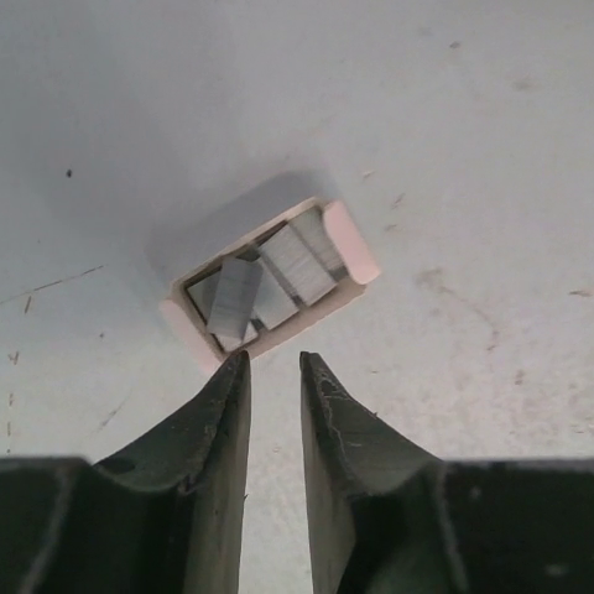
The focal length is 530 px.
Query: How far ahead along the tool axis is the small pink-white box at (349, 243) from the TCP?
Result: 3.9 cm
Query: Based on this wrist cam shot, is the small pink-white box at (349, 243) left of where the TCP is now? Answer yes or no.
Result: no
